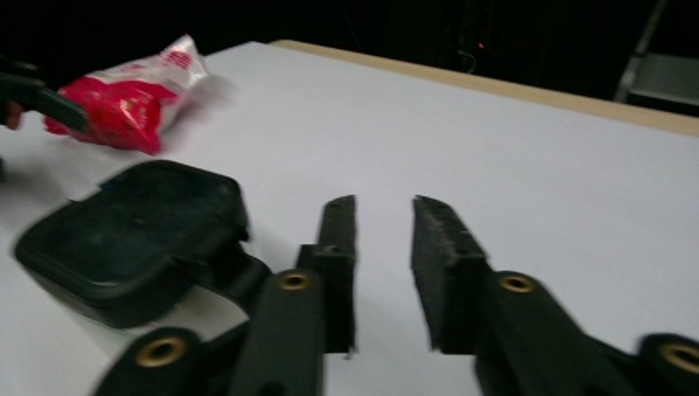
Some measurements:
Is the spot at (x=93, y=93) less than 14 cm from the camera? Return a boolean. false
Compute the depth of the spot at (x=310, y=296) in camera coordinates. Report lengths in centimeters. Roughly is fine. I'd say 7 cm.
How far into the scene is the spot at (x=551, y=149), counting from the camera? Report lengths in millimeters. Estimated at 312 mm.
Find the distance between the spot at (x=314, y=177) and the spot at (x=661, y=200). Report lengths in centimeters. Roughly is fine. Somewhere around 26 cm.
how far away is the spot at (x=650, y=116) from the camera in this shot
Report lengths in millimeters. 346 mm.
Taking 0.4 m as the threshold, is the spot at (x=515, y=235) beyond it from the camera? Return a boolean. false
